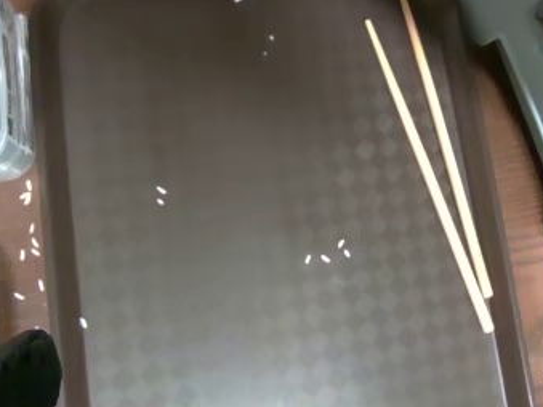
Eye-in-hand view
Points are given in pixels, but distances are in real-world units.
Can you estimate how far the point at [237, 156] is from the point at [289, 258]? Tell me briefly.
About 7.6 cm apart.
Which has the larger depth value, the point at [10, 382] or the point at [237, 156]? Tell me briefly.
The point at [237, 156] is deeper.
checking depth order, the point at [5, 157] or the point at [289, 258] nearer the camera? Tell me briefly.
It looks like the point at [5, 157] is nearer.
